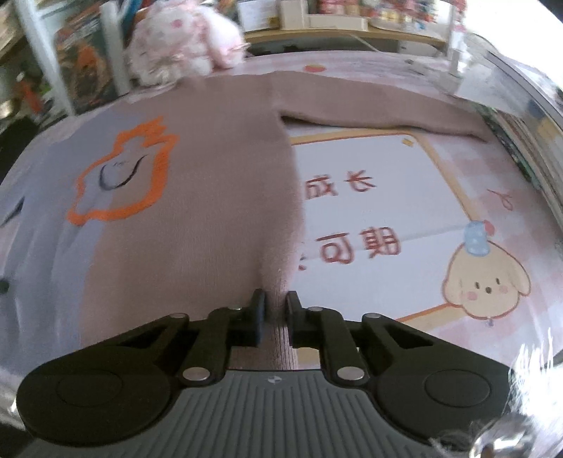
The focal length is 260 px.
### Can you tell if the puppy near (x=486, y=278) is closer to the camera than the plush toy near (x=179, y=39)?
yes

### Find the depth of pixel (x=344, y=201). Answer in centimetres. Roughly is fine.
Its depth is about 21 cm.

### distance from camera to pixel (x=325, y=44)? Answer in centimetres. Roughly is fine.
It's about 47 cm away.

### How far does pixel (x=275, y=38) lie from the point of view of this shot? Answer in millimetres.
The camera is 426 mm from pixel (x=275, y=38).

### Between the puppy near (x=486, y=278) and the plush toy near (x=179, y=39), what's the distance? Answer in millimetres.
That's roughly 525 mm.

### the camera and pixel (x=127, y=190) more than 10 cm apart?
yes

